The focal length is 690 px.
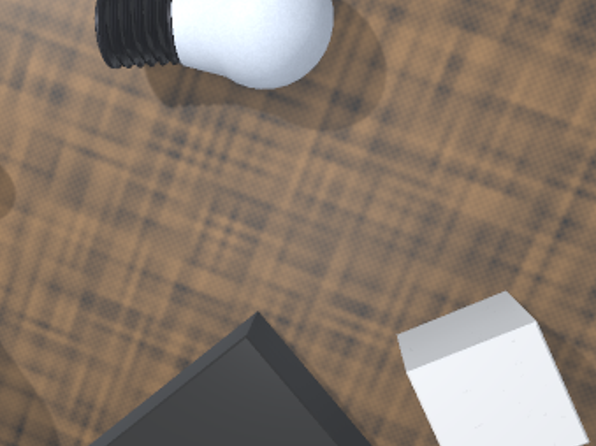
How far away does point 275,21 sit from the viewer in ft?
0.684

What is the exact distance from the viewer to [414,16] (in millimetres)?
248

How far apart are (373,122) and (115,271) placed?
0.375 ft

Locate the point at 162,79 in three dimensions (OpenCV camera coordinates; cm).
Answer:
(-5.1, -5.3, 25.6)

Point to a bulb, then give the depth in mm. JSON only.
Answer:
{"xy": [225, 20], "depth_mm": 211}

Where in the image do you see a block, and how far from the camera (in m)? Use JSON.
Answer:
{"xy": [491, 388], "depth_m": 0.220}

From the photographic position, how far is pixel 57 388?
275 mm

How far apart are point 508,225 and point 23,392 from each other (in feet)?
0.665

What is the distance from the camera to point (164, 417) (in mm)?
238

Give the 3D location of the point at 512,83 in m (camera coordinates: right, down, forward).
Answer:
(0.074, -0.049, 0.249)

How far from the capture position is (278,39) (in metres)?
0.211

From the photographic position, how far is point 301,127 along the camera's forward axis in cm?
25.5

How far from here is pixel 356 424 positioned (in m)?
0.269

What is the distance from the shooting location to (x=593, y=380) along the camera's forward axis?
26.1cm
